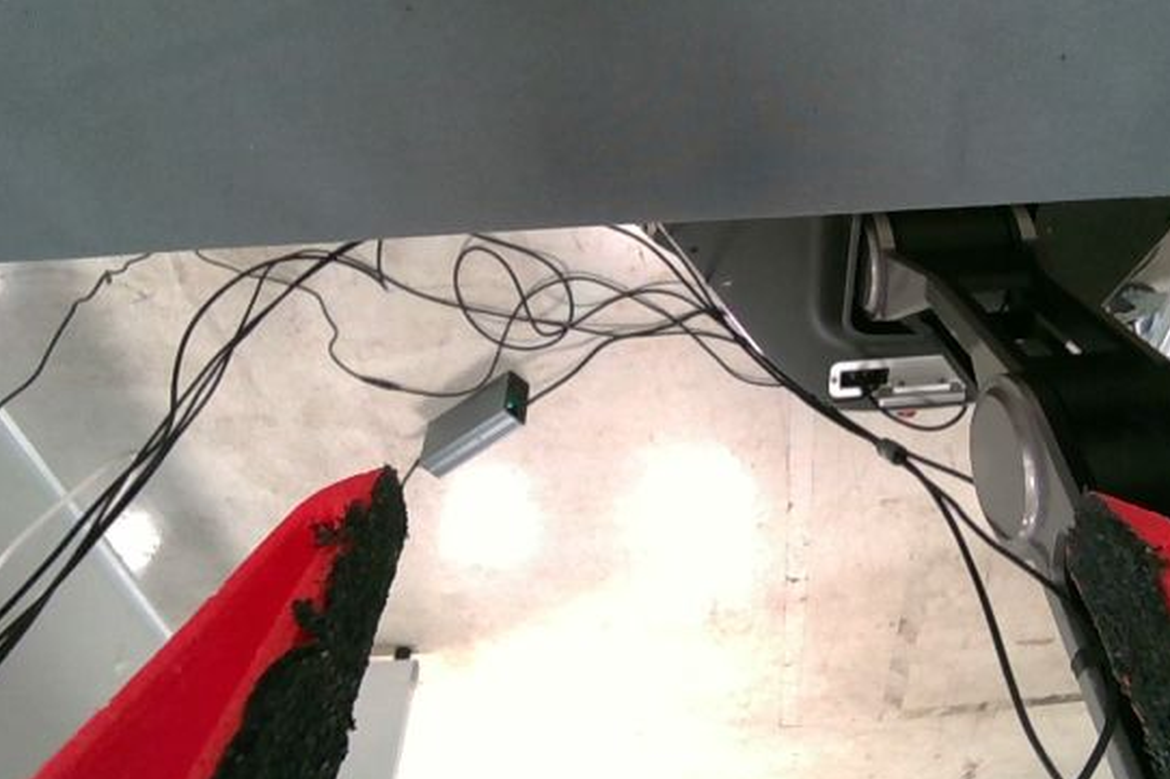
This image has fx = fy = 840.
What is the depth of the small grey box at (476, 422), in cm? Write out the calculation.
True size ≈ 21.5 cm
Endpoints: (422, 458), (527, 390)
Size in pixels = √((527 - 422)² + (458 - 390)²) = 125 px
Distance = focal length × true size / size in pixels = 840 × 21.5 / 125 = 144.5 cm
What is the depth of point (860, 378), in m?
1.05
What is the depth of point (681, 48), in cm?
20.2
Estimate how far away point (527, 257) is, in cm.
131.4
